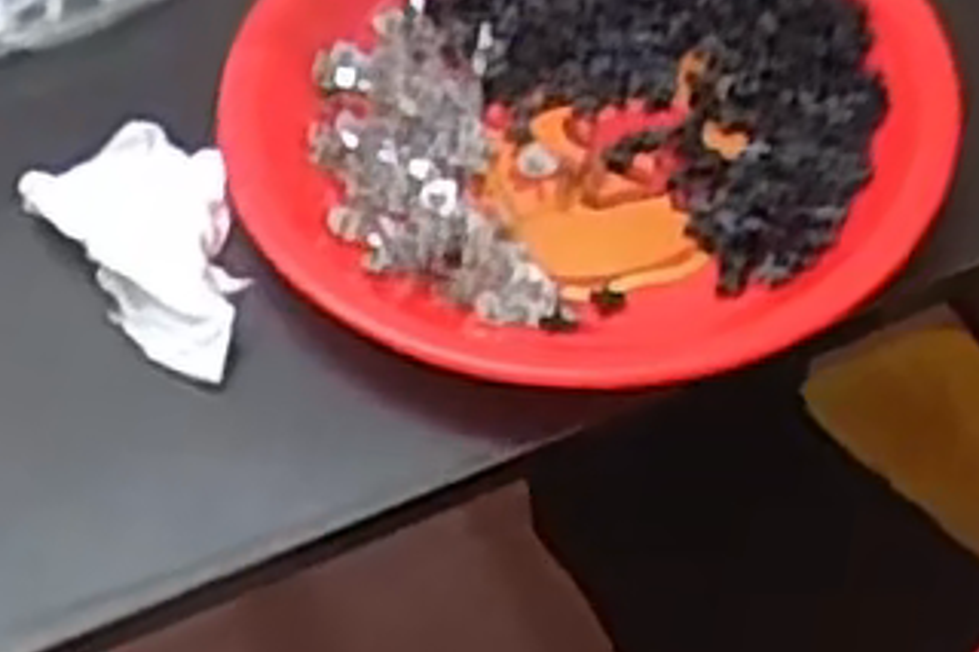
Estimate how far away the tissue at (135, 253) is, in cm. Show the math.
Edge pixels: (45, 172), (216, 385)
True size: about 8.8 cm
Size in pixels = sqrt((216 - 45)^2 + (385 - 172)^2) = 273 px
Focal length: about 1890 px
Depth = focal length * true size / size in pixels = 1890 * 8.8 / 273 = 60.9 cm
